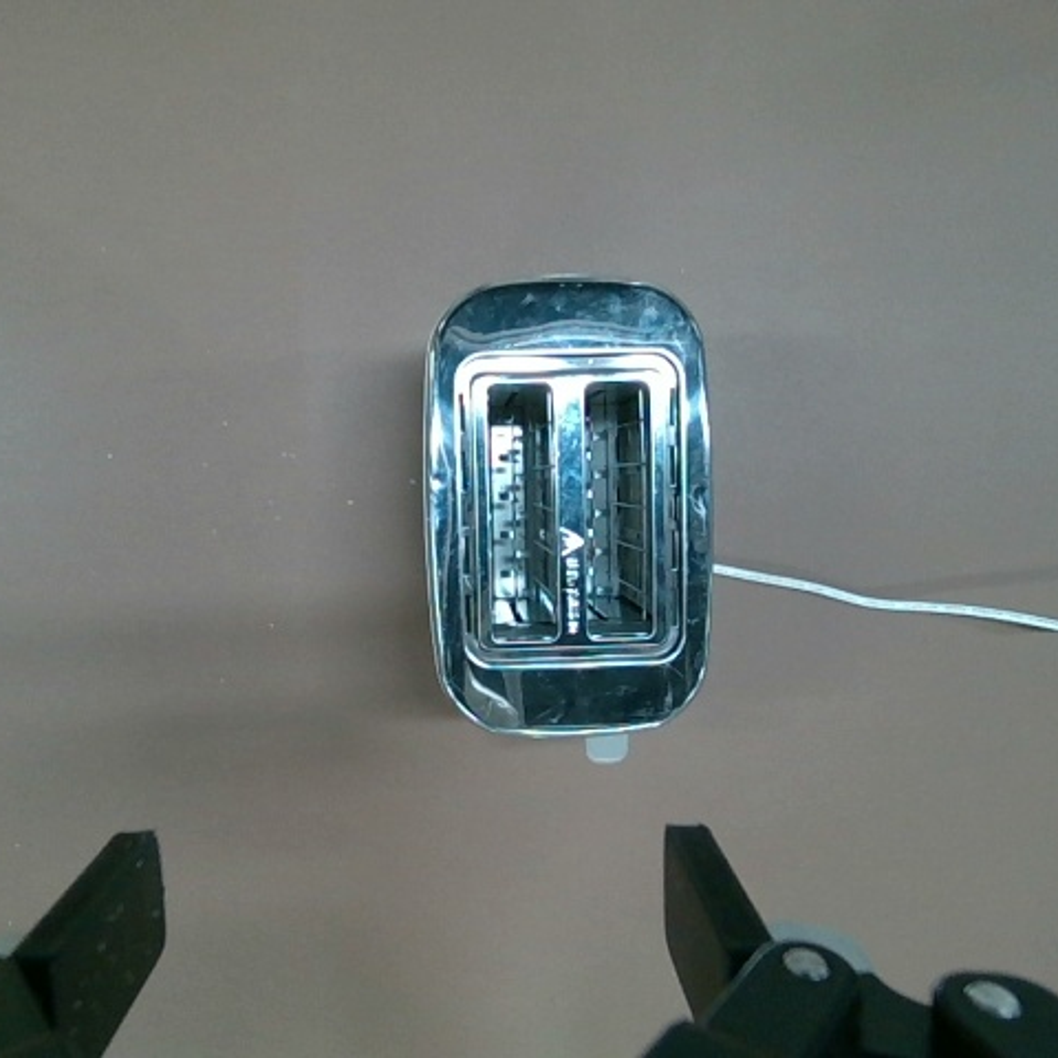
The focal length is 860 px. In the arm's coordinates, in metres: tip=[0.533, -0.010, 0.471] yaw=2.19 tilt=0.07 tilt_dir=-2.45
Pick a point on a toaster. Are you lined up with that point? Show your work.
Toaster: pixel (565, 479)
Where the gripper would land: (448, 617)
Gap right in the image ≈ 0.064 m
Gap up in the image ≈ 0.073 m
Image right, in the arm's axes = (cos(yaw), sin(yaw)) = (cos(2.19), sin(2.19)) = (-0.580, 0.814)
Image up, in the arm's axes = (-sin(yaw), cos(yaw)) = (-0.814, -0.580)
Move = gap right × image right + gap up × image up = 0.064 × (-0.580, 0.814) + 0.073 × (-0.814, -0.580) = (-0.097, 0.010) m
Goal = tip + move = (0.533, -0.010) + (-0.097, 0.010) = (0.436, 0.000) m
Length of the move = √((-0.097)² + 0.010²) = 0.098 m
Lined up (within 0.02 m)? 0.098 ≥ 0.02, so no
